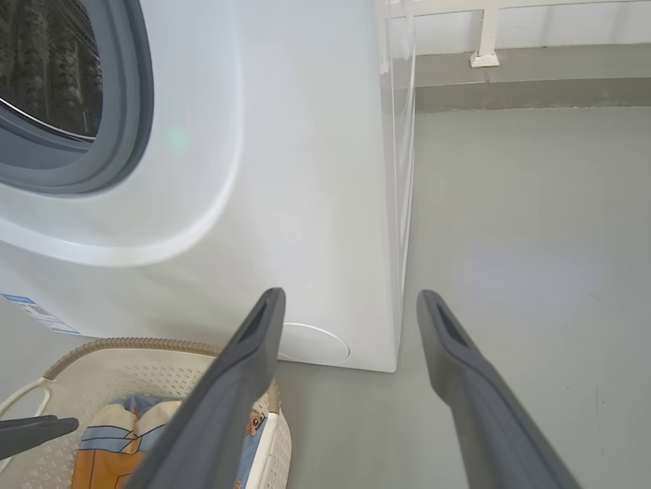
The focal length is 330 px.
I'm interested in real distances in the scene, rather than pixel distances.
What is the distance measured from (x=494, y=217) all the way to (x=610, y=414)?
33.0cm

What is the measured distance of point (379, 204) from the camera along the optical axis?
0.696 ft

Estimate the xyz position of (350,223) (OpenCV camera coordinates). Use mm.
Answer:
(18, -14, 231)

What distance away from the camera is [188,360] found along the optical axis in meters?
0.37

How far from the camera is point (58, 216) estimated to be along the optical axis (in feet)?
1.10

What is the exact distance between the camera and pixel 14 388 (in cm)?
52.0

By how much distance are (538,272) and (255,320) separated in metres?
0.52

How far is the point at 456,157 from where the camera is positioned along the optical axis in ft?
2.36

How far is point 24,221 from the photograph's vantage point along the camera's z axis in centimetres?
35.2

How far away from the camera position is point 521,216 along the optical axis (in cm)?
56.7

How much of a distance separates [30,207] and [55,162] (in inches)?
2.65

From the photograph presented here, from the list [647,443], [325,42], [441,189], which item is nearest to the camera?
[325,42]

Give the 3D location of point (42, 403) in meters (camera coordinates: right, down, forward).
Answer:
(-0.301, 0.169, 0.355)

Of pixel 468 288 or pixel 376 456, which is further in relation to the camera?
pixel 468 288

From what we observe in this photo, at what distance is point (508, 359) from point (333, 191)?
347 millimetres

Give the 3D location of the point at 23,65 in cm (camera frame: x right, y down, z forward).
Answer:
(-39.0, -23.1, 42.7)

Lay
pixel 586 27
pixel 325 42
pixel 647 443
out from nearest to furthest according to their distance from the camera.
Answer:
1. pixel 325 42
2. pixel 647 443
3. pixel 586 27

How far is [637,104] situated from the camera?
2.462 ft

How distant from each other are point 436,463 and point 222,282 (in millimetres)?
295

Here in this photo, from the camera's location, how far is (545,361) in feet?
1.30

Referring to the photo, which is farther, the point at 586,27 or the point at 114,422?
the point at 586,27

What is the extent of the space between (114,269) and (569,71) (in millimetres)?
1024
